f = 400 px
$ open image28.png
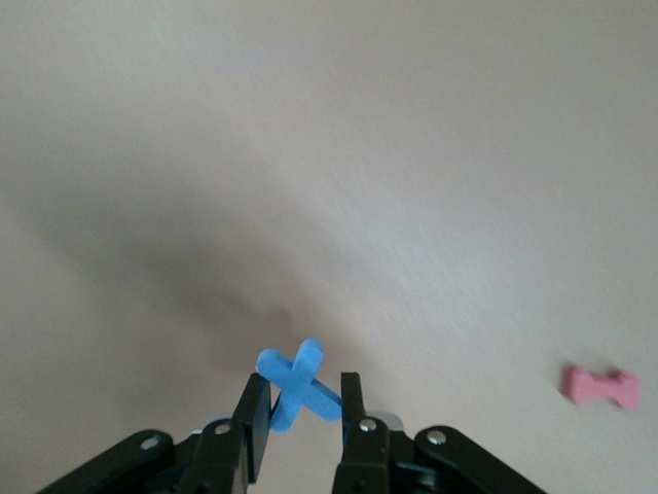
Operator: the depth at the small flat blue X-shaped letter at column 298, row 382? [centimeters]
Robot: Approximately 13.8 cm.
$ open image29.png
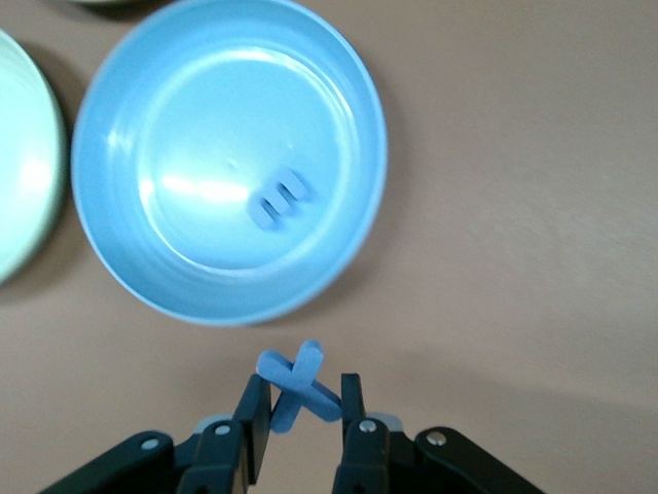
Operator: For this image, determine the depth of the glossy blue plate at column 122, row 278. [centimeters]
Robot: Approximately 23.7 cm.
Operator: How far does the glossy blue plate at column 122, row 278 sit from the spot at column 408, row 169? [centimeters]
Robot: Approximately 18.3 cm.
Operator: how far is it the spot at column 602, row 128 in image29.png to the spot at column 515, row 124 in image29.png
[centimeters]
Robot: Approximately 4.7 cm.
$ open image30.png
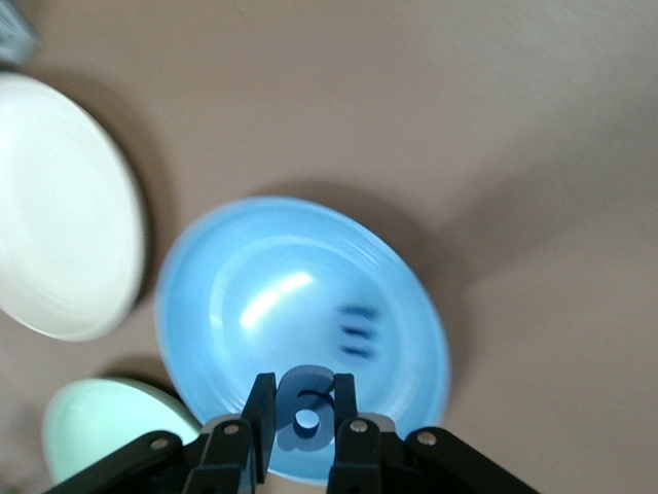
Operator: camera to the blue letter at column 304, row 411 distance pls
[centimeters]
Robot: Approximately 15.0 cm.
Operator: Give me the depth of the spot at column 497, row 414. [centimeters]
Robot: Approximately 24.2 cm.
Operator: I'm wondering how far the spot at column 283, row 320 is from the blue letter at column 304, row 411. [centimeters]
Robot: Approximately 11.3 cm.
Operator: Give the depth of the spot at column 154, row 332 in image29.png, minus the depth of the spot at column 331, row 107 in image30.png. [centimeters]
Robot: 4.4 cm.
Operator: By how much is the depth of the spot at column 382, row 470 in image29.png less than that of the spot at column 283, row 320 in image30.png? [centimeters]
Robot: 17.0 cm.
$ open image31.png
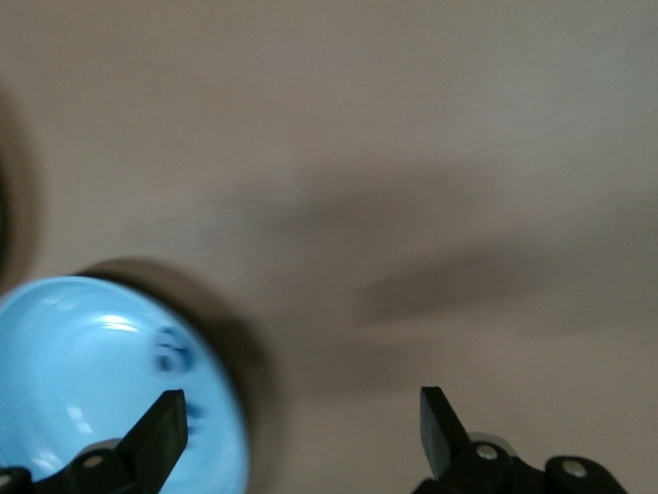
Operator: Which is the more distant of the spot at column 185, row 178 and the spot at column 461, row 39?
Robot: The spot at column 185, row 178.
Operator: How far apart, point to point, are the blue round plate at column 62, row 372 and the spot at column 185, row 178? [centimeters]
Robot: Approximately 16.4 cm.
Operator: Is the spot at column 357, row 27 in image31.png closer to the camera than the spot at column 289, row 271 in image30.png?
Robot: Yes.
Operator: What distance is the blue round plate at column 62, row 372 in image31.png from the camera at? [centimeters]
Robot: Approximately 26.7 cm.
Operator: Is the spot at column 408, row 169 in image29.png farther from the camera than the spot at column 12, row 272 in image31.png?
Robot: No.
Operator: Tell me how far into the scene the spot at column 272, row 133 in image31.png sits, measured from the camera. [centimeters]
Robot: Approximately 20.9 cm.
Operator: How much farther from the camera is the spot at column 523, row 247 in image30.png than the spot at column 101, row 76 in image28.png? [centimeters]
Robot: 2.9 cm.
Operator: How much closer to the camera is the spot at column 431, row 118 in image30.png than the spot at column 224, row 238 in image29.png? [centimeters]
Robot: 4.2 cm.
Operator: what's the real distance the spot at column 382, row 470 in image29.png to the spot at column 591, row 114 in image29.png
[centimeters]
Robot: Approximately 22.6 cm.
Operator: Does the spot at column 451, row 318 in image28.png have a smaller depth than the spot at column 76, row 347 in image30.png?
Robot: Yes.
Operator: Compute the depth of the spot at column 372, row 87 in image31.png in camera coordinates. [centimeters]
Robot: Approximately 19.2 cm.
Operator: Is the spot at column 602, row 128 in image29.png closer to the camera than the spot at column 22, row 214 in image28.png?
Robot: No.
